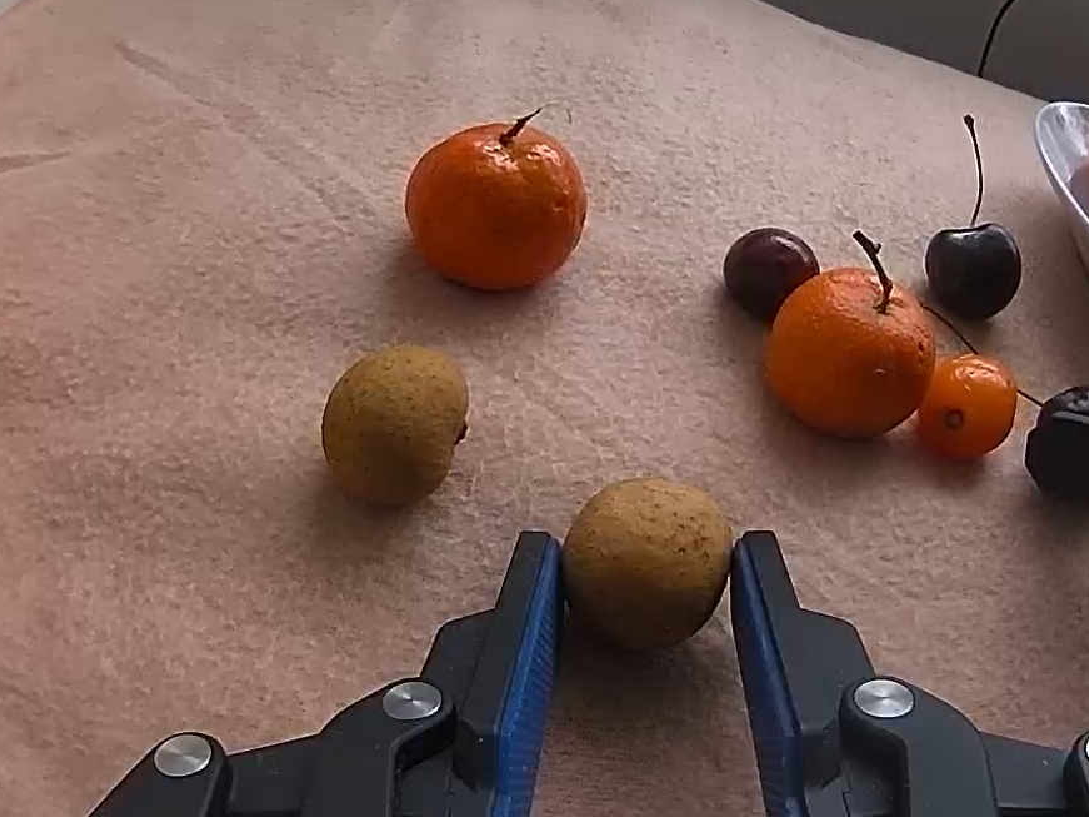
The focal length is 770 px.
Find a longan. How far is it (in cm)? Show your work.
Position in the image: (648, 562)
Opposite edges: (648, 477), (648, 651)
Span in the image = 651 - 477 = 174 px
Real span ≈ 2.7 cm
Depth = focal length · real span / span in the image = 770 · 2.7 / 174 = 11.9 cm
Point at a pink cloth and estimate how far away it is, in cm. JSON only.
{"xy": [164, 591], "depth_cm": 10.6}
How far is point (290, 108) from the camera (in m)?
0.202
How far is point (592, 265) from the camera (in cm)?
18.7
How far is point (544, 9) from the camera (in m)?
0.274
